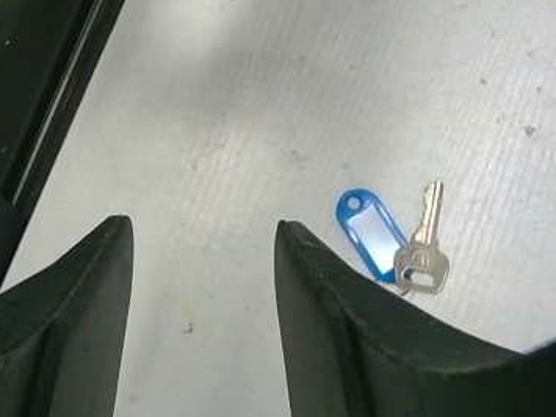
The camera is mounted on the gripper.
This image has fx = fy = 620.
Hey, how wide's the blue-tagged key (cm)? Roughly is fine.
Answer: 2
